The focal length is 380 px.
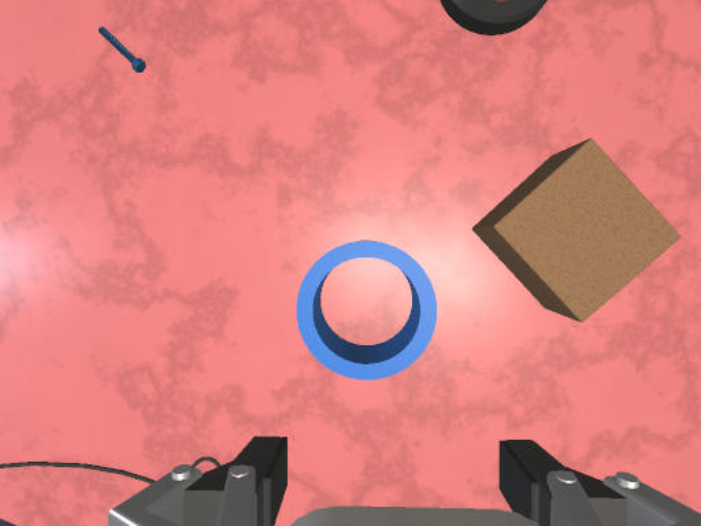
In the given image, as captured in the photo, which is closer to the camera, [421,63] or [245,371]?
[421,63]

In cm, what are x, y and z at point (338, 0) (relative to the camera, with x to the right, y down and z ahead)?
(-0.9, -20.8, 30.2)

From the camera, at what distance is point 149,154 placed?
1.035 ft

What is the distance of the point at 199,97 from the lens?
31.1 centimetres

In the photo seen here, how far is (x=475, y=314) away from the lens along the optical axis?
1.025 ft

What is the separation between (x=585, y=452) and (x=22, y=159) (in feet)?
1.742

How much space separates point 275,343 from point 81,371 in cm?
17.3

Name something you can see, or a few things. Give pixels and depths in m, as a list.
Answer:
- bolt (134, 62): 0.302 m
- box (575, 232): 0.251 m

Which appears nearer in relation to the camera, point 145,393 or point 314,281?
point 314,281

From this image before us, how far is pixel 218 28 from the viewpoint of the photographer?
0.307 metres

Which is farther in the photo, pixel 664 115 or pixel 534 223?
pixel 664 115

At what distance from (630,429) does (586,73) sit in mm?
289

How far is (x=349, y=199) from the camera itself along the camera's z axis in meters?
0.311

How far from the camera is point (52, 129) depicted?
0.318m

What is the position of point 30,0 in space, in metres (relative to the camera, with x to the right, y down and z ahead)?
(-0.262, -0.215, 0.312)

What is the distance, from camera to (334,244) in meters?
0.314

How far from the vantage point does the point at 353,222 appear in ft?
1.024

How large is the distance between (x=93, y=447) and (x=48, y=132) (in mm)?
273
